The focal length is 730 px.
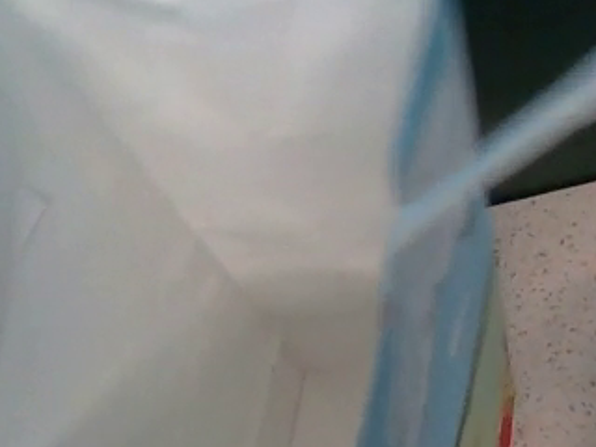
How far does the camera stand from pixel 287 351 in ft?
1.065

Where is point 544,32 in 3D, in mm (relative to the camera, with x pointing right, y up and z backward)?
(106, 81, -320)

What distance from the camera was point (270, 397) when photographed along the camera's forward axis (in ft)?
1.003

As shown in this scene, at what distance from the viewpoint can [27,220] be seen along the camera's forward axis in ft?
0.618

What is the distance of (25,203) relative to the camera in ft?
0.617

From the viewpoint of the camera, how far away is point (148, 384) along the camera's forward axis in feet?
0.751

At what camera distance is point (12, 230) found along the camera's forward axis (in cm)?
18.4

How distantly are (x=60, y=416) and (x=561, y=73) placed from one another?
10.47 inches

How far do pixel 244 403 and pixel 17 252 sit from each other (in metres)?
0.129

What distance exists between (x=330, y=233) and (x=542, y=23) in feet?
0.458

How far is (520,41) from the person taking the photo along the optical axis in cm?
32.3

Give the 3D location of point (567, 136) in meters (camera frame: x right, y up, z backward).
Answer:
(0.138, 0.044, -0.378)

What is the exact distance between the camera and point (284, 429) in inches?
12.34

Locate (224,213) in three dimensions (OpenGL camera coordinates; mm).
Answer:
(-25, 3, -252)

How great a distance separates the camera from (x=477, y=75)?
33.6cm
